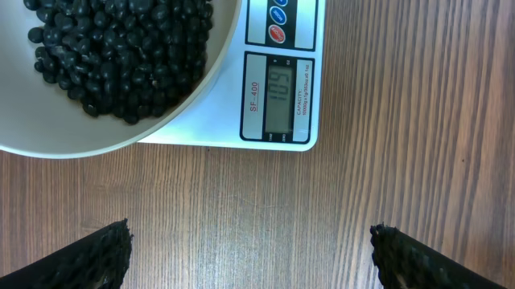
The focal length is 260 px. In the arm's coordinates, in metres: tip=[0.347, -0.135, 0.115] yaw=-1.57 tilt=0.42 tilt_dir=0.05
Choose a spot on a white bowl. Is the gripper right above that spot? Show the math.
White bowl: at (49, 131)
Where the gripper would land: (260, 180)
Offset right in the image ≈ -0.118 m
Offset up in the image ≈ 0.039 m
Image right, in the arm's axes = (cos(yaw), sin(yaw)) = (cos(-1.57), sin(-1.57)) = (0.001, -1.000)
Image up, in the arm's axes = (-sin(yaw), cos(yaw)) = (1.000, 0.001)
Move = offset right * image right + offset up * image up = -0.118 * (0.001, -1.000) + 0.039 * (1.000, 0.001) = (0.039, 0.118) m
New position = tip + move = (0.347, -0.135) + (0.039, 0.118) = (0.386, -0.017) m
Distance to move = sqrt(0.039^2 + 0.118^2) = 0.124 m
Lined up (within 0.02 m)? 0.124 >= 0.02, so no
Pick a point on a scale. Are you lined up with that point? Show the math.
Scale: at (256, 112)
Where the gripper would land: (260, 180)
Offset right in the image ≈ -0.004 m
Offset up in the image ≈ 0.055 m
Image right, in the arm's axes = (cos(yaw), sin(yaw)) = (cos(-1.57), sin(-1.57)) = (0.001, -1.000)
Image up, in the arm's axes = (-sin(yaw), cos(yaw)) = (1.000, 0.001)
Move = offset right * image right + offset up * image up = -0.004 * (0.001, -1.000) + 0.055 * (1.000, 0.001) = (0.055, 0.004) m
New position = tip + move = (0.347, -0.135) + (0.055, 0.004) = (0.402, -0.131) m
Distance to move = sqrt(0.055^2 + 0.004^2) = 0.055 m
Lined up (within 0.02 m)? 0.055 >= 0.02, so no
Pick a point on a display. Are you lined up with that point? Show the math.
Display: at (278, 124)
Where the gripper would land: (260, 180)
Offset right in the image ≈ 0.013 m
Offset up in the image ≈ 0.046 m
Image right, in the arm's axes = (cos(yaw), sin(yaw)) = (cos(-1.57), sin(-1.57)) = (0.001, -1.000)
Image up, in the arm's axes = (-sin(yaw), cos(yaw)) = (1.000, 0.001)
Move = offset right * image right + offset up * image up = 0.013 * (0.001, -1.000) + 0.046 * (1.000, 0.001) = (0.046, -0.013) m
New position = tip + move = (0.347, -0.135) + (0.046, -0.013) = (0.393, -0.148) m
Distance to move = sqrt(0.046^2 + (-0.013)^2) = 0.048 m
Lined up (within 0.02 m)? 0.048 >= 0.02, so no
